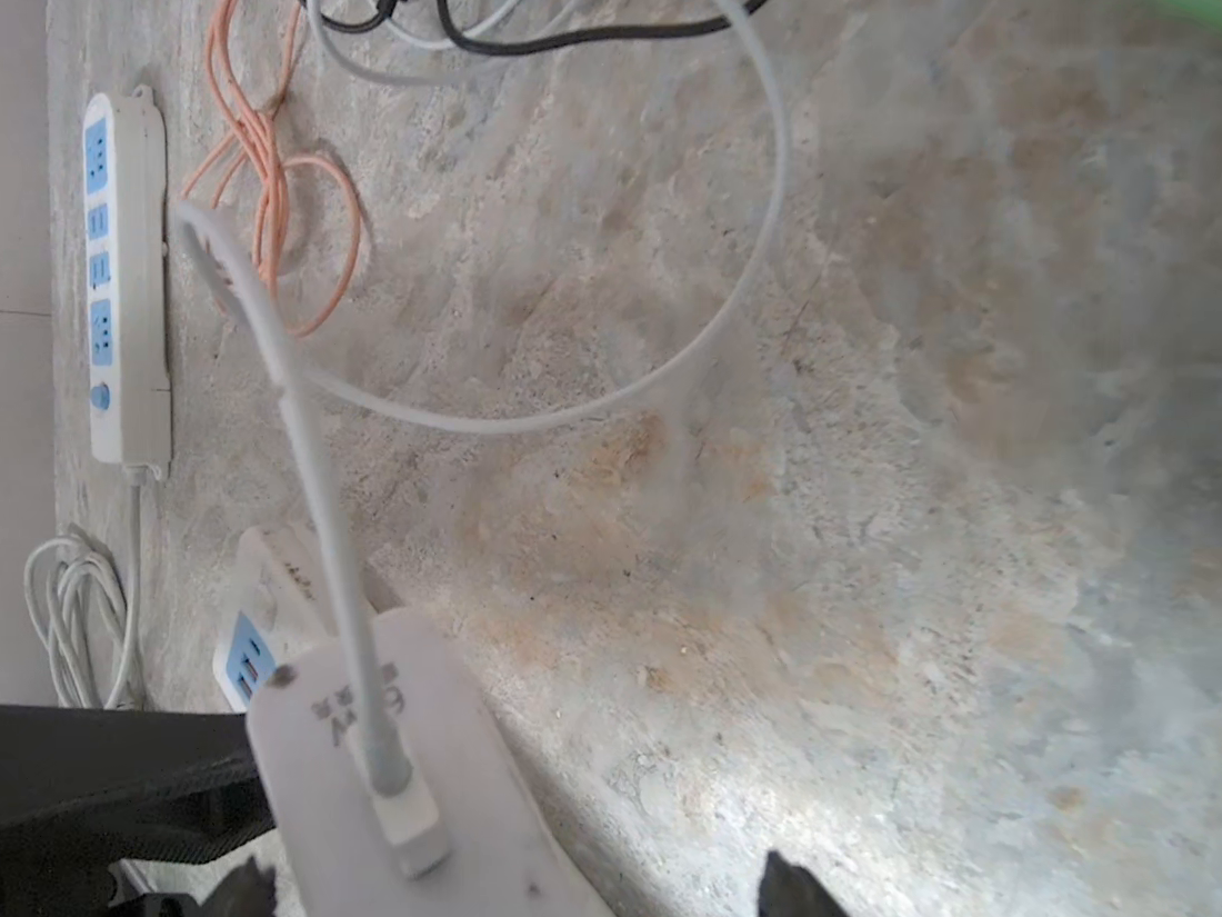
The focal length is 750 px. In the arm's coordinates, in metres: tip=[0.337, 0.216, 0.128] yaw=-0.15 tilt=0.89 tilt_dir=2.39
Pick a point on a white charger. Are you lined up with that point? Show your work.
White charger: pixel (426, 801)
Spot straight below the gripper: (504, 910)
Gap right in the image ≈ -0.002 m
Gap up in the image ≈ 0.016 m
Image right, in the arm's axes = (cos(yaw), sin(yaw)) = (cos(-0.15), sin(-0.15)) = (0.989, -0.149)
Image up, in the arm's axes = (-sin(yaw), cos(yaw)) = (0.149, 0.989)
Move = gap right × image right + gap up × image up = -0.002 × (0.989, -0.149) + 0.016 × (0.149, 0.989) = (0.000, 0.016) m
New position = tip + move = (0.337, 0.216) + (0.000, 0.016) = (0.337, 0.232) m
Distance to move = √(0.000² + 0.016²) = 0.016 m
Lined up (within 0.02 m)? 0.016 < 0.02, so yes
